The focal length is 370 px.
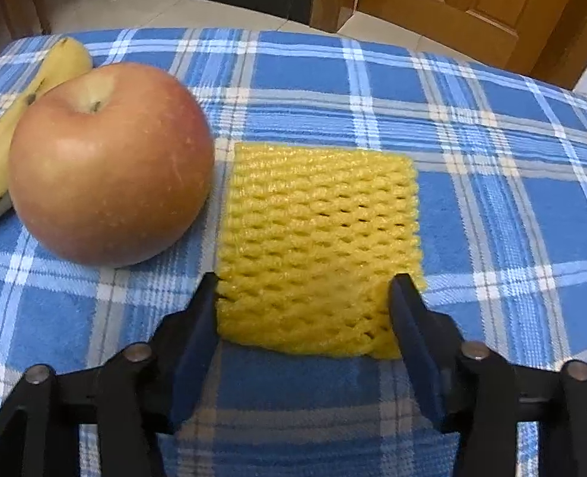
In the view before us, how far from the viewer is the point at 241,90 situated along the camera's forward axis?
0.179 m

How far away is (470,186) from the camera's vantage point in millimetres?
165

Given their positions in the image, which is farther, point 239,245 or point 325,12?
point 325,12

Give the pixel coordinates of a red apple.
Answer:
(111, 163)

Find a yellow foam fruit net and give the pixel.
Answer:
(319, 246)

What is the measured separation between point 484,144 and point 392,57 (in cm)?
8.3

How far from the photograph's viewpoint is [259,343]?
11.6cm

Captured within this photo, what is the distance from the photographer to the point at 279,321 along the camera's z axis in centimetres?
11.5

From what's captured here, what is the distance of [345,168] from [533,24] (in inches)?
55.26

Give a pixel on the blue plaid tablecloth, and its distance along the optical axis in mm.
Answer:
[524, 175], 173 mm

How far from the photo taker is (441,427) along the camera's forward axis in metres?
0.069

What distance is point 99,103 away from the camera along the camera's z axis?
0.089m

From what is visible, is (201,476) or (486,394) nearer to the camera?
(486,394)

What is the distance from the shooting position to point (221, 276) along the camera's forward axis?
118mm

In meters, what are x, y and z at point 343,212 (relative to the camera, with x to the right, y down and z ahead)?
(0.018, -0.009, 0.132)

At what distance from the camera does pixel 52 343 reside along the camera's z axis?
11.0 cm

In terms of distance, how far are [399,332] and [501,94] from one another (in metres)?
0.197

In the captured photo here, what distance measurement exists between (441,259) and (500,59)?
143.5 centimetres

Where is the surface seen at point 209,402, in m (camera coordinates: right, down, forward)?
(-0.028, 0.054, 0.110)

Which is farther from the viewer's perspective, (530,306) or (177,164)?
(530,306)
